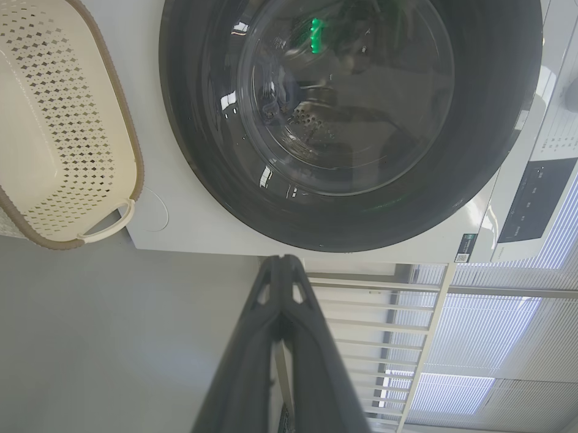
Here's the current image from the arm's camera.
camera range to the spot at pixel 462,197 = 40 cm
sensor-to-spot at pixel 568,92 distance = 35 cm
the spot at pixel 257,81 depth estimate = 42 cm
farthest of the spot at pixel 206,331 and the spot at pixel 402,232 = the spot at pixel 206,331
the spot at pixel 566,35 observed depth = 32 cm
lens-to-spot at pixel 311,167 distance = 47 cm
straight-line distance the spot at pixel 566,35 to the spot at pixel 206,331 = 107 cm
